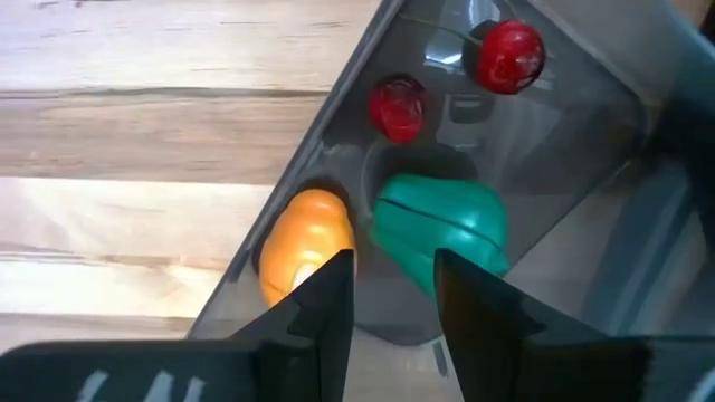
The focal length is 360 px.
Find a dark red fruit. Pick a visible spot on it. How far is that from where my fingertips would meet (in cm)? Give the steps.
Where the fingertips would meet: pixel (400, 263), depth ≈ 10.9 cm
Dark red fruit: pixel (512, 51), depth ≈ 12.4 cm
Ahead = object depth − fingertip depth = 12.4 − 10.9 = 1.5 cm
Right of the fingertips ≈ 4.0 cm
Down from the fingertips ≈ -7.0 cm
Straight-line distance = √(ahead² + right² + down²) = √(1.5² + 4.0² + (-7.0)²) = 8.2 cm
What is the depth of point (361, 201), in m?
0.175
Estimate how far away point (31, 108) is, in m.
0.154
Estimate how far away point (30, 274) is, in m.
0.196
